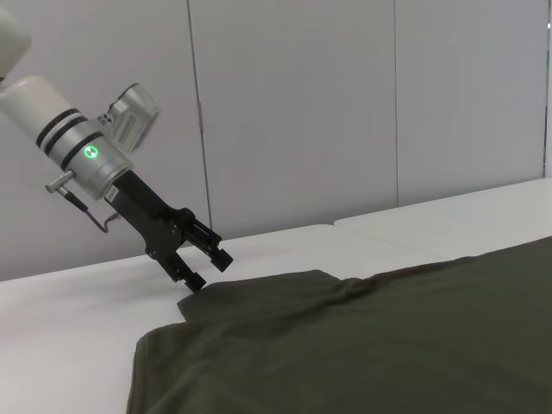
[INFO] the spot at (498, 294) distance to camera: 551 millimeters
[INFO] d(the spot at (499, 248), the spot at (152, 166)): 534 millimeters
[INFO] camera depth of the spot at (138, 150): 831 millimeters
